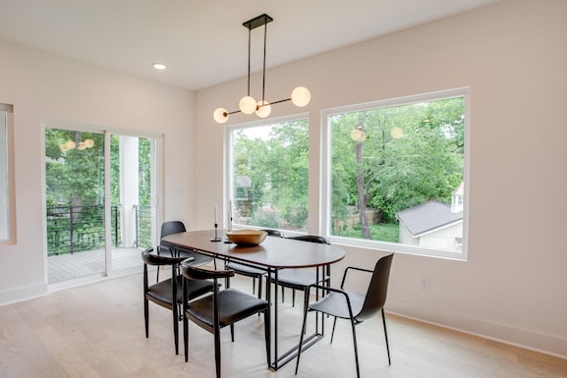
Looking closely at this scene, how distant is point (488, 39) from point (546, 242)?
5.56 feet

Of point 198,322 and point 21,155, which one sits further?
point 21,155

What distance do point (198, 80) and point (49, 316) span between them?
3377 millimetres

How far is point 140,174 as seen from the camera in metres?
4.68

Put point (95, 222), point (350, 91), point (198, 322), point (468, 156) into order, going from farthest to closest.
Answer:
point (95, 222)
point (350, 91)
point (468, 156)
point (198, 322)

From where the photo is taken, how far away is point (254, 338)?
8.68 feet

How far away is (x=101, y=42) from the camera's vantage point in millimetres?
3318

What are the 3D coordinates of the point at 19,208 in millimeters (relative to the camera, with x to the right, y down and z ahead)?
(-2908, 216, 3423)

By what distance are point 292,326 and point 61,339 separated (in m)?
1.95

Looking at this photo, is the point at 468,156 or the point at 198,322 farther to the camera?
the point at 468,156

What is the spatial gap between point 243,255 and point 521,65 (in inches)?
104

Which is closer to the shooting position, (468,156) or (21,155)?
(468,156)

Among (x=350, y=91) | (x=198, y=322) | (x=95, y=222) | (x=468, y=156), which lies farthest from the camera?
(x=95, y=222)

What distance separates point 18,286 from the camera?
343 cm

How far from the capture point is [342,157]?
3579mm

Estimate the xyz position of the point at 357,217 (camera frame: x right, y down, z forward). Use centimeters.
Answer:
(83, 32, 349)

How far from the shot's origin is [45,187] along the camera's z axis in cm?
369

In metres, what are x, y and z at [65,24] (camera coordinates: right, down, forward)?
(-2.06, -1.56, 2.93)

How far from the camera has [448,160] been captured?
2879 mm

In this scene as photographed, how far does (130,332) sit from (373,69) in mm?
3415

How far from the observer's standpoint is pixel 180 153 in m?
4.96

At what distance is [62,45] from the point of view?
11.2 feet

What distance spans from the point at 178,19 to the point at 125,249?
338cm
